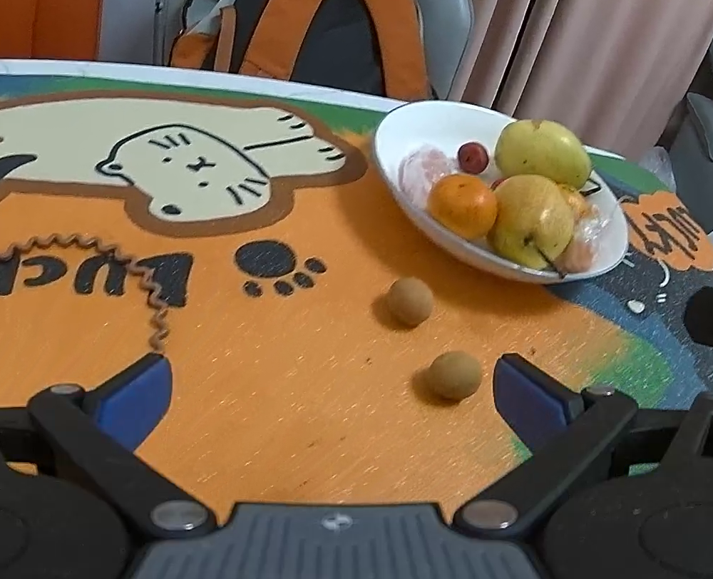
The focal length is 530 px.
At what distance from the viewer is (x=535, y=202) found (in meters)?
0.304

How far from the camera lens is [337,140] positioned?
415 mm

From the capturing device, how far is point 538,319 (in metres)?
0.331

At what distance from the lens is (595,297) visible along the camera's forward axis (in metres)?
0.360

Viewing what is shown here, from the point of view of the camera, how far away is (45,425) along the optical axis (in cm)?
7.8

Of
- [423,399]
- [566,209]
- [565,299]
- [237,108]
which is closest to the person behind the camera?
[423,399]

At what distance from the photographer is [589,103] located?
5.519 feet

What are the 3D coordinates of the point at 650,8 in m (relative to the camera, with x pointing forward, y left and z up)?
(1.398, -1.010, 0.911)

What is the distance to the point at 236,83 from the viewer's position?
0.443 metres

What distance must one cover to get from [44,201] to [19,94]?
0.509 ft

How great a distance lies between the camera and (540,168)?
0.380m

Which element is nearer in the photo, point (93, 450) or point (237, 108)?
point (93, 450)

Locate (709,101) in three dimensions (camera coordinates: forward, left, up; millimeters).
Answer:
(1647, -1402, 690)

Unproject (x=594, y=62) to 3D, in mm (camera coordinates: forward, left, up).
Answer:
(1545, -816, 744)

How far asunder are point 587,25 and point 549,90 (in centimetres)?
26.6

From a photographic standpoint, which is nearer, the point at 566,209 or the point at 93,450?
the point at 93,450

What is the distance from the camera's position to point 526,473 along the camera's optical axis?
0.240ft

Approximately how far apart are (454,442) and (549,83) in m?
1.645

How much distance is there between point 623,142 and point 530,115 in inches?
19.53

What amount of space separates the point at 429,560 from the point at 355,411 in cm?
20.2

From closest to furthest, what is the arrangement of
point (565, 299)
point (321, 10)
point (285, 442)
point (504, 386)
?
1. point (504, 386)
2. point (285, 442)
3. point (565, 299)
4. point (321, 10)

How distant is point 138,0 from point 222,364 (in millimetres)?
919

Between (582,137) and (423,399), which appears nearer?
(423,399)
